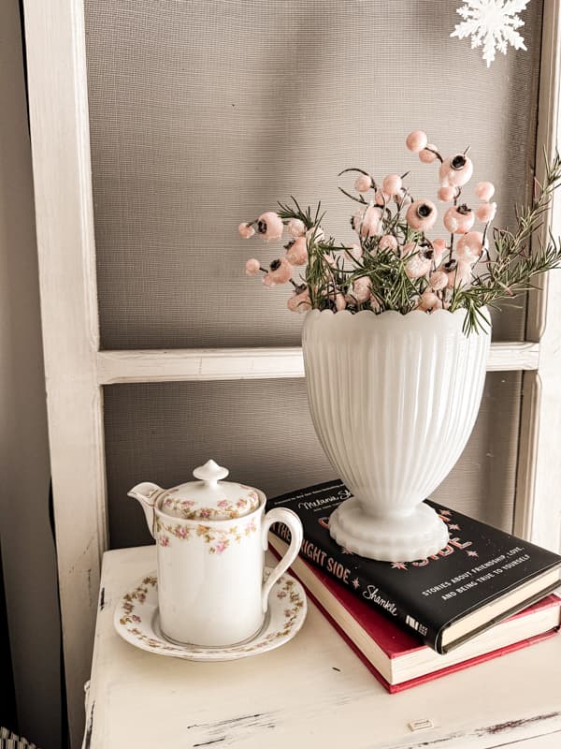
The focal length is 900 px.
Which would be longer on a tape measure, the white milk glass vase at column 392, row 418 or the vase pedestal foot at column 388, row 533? the white milk glass vase
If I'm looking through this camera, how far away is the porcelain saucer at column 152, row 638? approx. 685 mm
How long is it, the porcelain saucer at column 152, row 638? approx. 150 mm
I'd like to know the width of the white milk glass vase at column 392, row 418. approx. 128 mm
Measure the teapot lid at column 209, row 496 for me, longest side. approx. 75 mm
